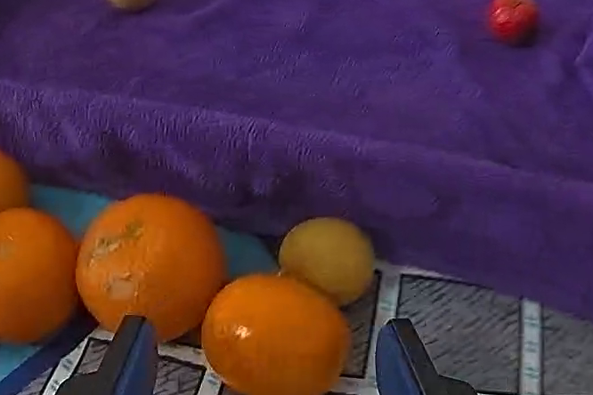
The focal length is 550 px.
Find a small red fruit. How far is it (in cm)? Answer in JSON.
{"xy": [513, 17], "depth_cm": 20.2}
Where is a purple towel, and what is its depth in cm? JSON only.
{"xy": [315, 60], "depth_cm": 21.2}
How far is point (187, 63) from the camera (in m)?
0.218
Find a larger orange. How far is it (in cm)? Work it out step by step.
Pixel: (276, 338)
Endpoints: (207, 312), (343, 366)
Apparent span = sqrt((343 - 207)**2 + (366 - 312)**2) = 146 px
Real span ~ 3.5 cm
Distance = focal length * real span / apparent span = 550 * 3.5 / 146 = 13.2 cm
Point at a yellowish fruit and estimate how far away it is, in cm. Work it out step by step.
Pixel: (325, 250)
Endpoints: (289, 231), (371, 280)
Apparent span = sqrt((371 - 289)**2 + (280 - 231)**2) = 96 px
Real span ~ 2.6 cm
Distance = focal length * real span / apparent span = 550 * 2.6 / 96 = 14.9 cm
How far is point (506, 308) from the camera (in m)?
0.144
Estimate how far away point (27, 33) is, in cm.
24.9
